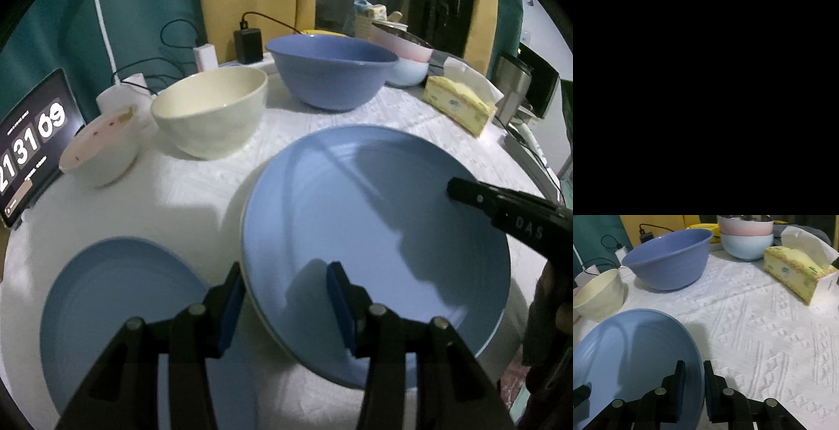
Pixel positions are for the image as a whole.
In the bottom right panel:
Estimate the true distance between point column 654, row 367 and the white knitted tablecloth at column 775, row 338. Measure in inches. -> around 6 inches
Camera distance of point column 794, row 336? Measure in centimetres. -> around 15 centimetres
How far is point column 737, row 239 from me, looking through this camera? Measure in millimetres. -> around 229 millimetres
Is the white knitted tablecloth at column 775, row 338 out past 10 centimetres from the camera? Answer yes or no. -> yes
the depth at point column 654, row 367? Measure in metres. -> around 0.14 metres
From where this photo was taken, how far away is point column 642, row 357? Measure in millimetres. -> around 151 millimetres
